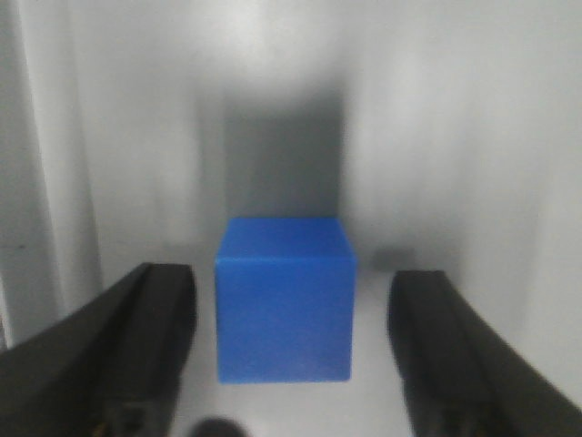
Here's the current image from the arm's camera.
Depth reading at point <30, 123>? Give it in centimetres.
13.0cm.
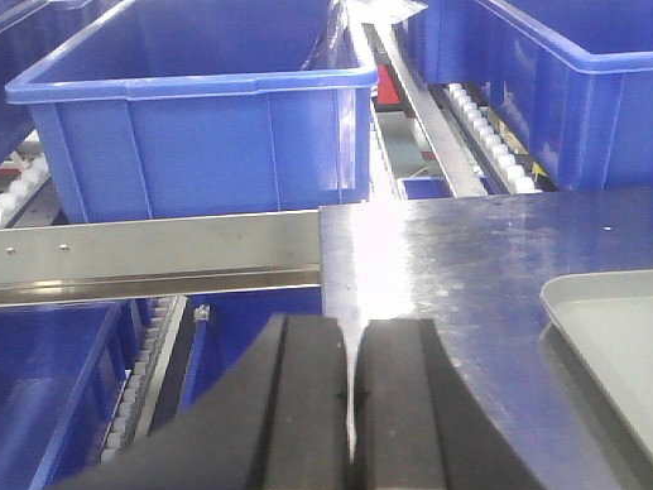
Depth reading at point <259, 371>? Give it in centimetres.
10.2cm.
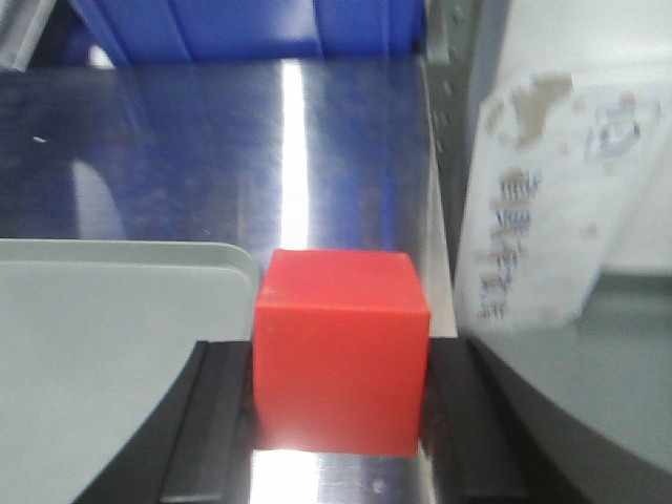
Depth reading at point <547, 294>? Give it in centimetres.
113.1cm.
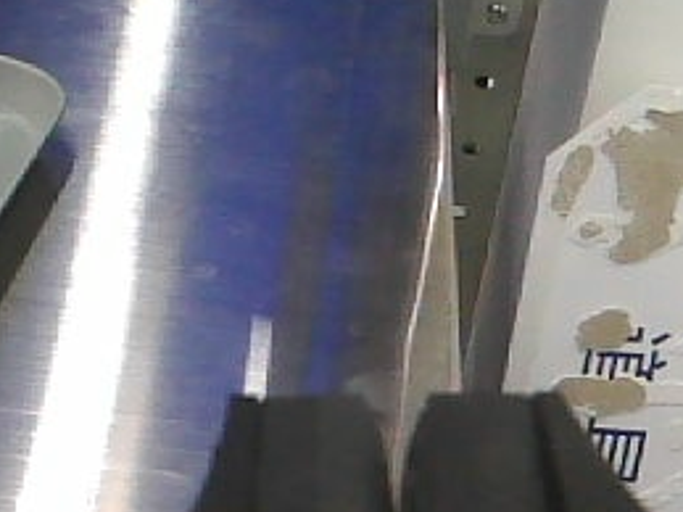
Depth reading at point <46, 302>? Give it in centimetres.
35.1cm.
